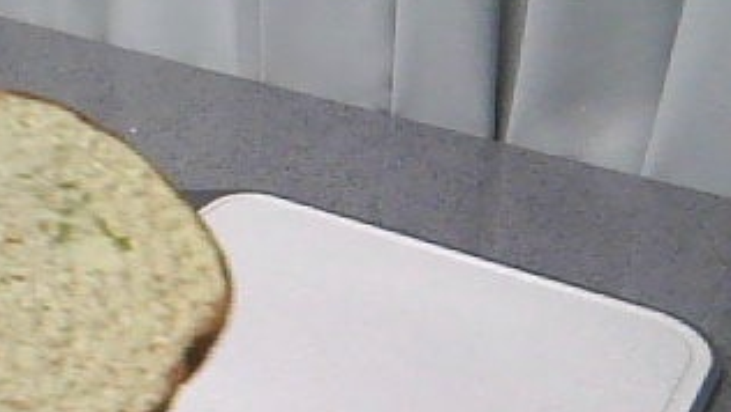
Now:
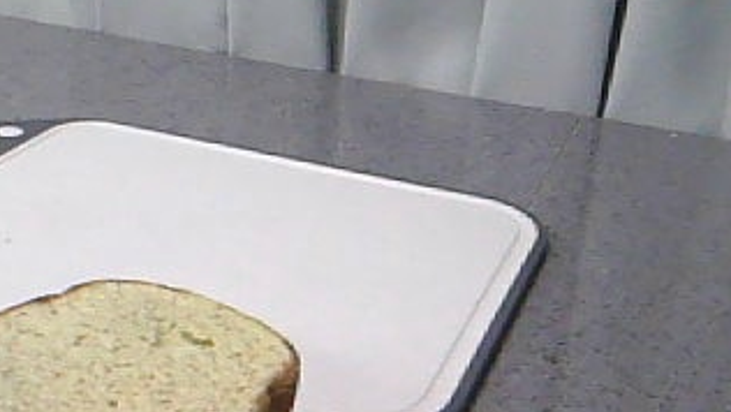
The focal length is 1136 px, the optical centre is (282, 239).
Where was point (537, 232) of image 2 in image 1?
[712, 356]
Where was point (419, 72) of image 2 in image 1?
[589, 147]
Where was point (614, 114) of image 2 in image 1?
out of view
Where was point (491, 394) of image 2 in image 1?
out of view
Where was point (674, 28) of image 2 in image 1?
out of view
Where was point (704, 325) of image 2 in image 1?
out of view
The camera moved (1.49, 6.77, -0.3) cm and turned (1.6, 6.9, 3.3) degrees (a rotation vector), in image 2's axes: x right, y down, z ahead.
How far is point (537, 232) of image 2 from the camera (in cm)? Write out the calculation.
Same point in image 1: (712, 356)
Lens distortion: small
Without the rotation = (712, 356) rotated by (-1.6, -6.9, -3.3) degrees = (569, 363)
Parallax in y = 363 - 232 = 131 px
Pixels from centre = 363 - 239 = 124 px
Depth = (focal length × move down - pixels from centre × move ahead) / parallax = (1136 × 6.77 - 124 × (-0.3)) / 131 = (7690.72 - (-37.2)) / 131 = 7727.92 / 131 = 59.0 cm
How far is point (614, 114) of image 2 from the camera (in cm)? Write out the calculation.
Same point in image 1: out of view, so can't triangulate
Estimated depth ≈ 77.6 cm
